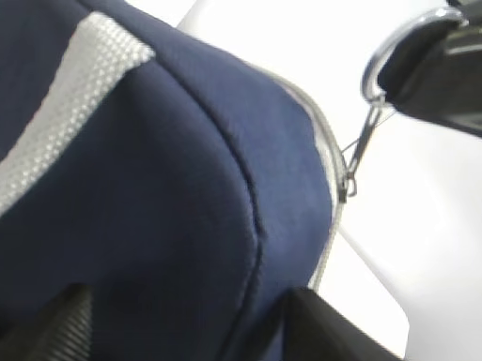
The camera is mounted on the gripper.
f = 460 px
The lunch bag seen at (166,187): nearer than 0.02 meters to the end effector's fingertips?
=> no
